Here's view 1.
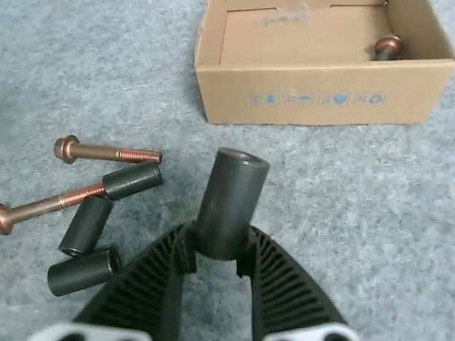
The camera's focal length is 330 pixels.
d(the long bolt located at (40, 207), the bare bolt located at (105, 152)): 0.053 metres.
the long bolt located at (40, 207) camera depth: 0.212 metres.
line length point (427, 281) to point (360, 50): 0.192 metres.
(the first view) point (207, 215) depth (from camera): 0.112 metres.
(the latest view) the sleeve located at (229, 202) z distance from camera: 0.110 metres.
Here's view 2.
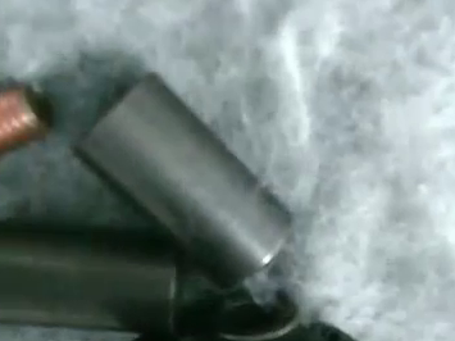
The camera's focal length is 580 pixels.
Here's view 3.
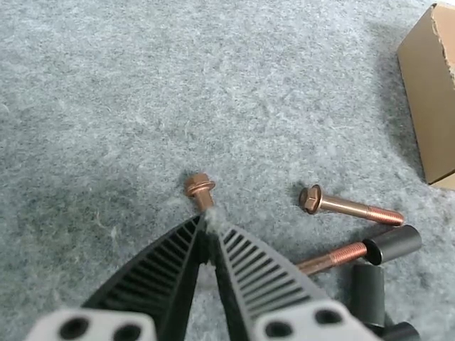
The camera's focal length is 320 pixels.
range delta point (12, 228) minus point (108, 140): -0.034 metres.
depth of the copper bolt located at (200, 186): 0.196 metres.
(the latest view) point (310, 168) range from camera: 0.228 metres.
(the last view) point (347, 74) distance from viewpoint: 0.278 metres.
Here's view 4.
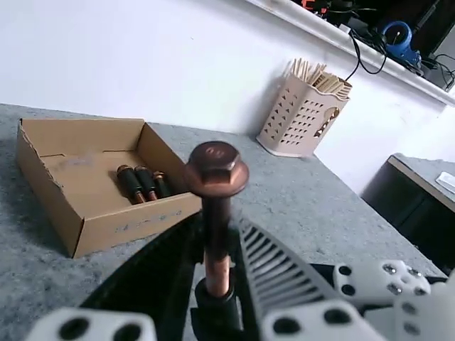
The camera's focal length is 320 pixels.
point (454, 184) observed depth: 1.238 metres.
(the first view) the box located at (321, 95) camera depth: 0.210 metres.
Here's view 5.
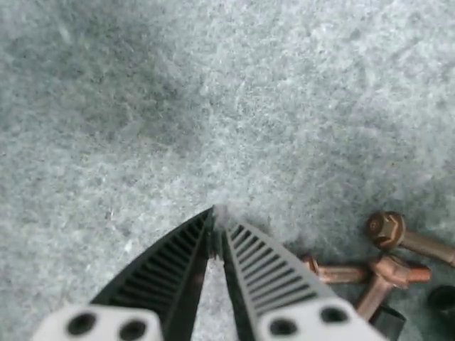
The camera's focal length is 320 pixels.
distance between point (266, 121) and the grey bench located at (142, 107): 0.063 metres.
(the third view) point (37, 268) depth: 0.173 metres.
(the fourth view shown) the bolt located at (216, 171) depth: 0.101 metres.
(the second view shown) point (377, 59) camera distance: 0.098 metres.
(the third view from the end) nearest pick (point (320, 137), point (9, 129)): Point (9, 129).
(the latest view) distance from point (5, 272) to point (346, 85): 0.194 metres.
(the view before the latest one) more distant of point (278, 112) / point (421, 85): Point (421, 85).
